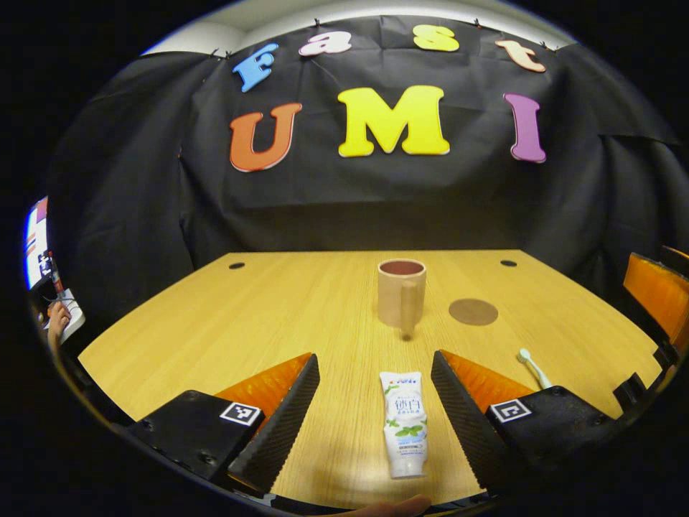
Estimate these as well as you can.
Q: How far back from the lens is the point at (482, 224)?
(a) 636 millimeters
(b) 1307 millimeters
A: (a)
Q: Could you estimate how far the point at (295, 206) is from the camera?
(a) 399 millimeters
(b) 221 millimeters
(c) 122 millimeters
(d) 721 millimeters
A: (d)
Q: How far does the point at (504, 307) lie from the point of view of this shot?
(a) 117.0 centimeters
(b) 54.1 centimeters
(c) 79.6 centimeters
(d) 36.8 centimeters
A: (d)
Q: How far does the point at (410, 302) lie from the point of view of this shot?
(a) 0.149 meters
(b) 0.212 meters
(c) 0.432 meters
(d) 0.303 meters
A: (d)
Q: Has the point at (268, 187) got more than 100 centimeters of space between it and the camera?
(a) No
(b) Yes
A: (a)
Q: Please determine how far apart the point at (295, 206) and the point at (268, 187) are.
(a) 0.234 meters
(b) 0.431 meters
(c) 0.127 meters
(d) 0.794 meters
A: (c)
